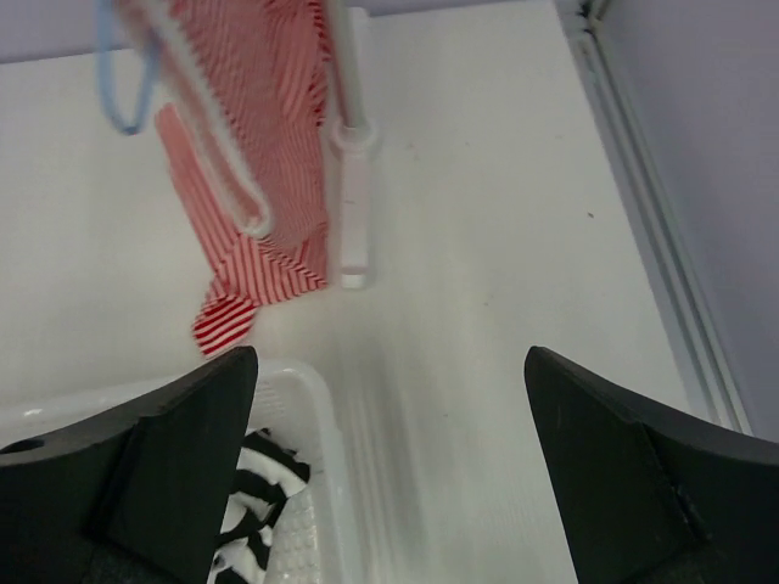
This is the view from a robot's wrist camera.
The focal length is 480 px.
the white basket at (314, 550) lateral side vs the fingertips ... left
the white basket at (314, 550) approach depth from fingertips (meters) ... 0.019
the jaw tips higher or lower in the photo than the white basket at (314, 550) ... higher
